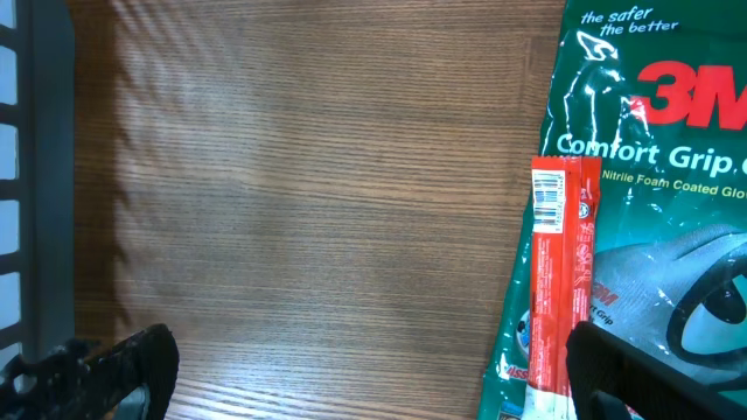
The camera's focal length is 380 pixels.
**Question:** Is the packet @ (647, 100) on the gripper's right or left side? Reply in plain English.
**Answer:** Right, judging by the image.

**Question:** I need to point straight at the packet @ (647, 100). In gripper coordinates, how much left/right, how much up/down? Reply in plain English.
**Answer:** It's 13.2 cm right and 4.0 cm up.

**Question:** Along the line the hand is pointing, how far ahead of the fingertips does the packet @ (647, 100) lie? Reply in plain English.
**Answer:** Approximately 11.5 cm.

